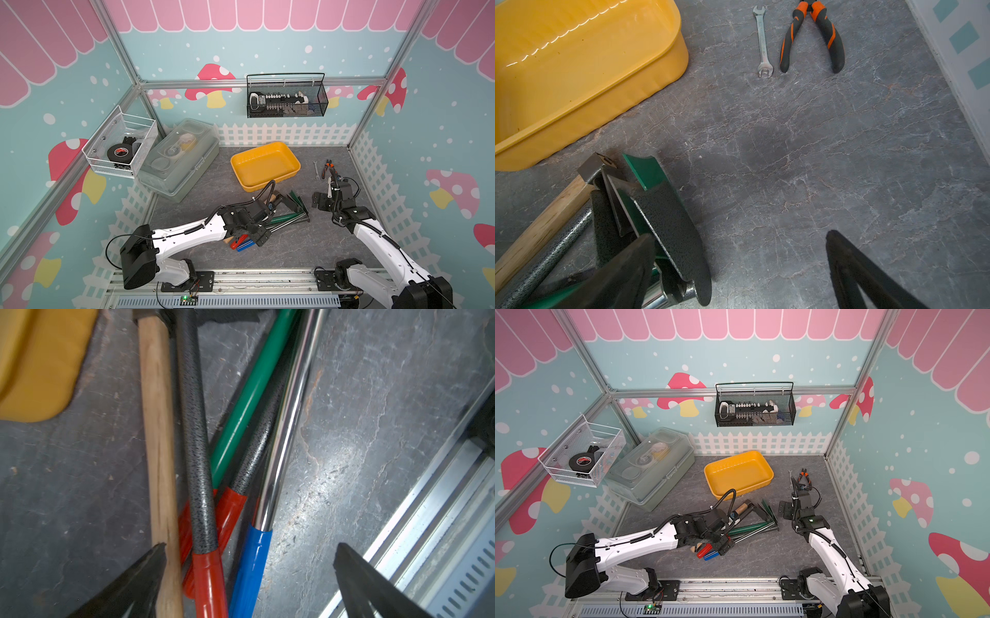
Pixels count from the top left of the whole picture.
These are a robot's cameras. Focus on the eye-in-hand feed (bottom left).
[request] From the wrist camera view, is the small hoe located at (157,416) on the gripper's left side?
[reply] Yes
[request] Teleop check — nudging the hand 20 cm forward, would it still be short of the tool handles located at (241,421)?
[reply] No
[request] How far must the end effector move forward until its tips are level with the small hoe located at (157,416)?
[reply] About 104 mm
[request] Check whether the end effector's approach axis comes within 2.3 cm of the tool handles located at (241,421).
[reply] No
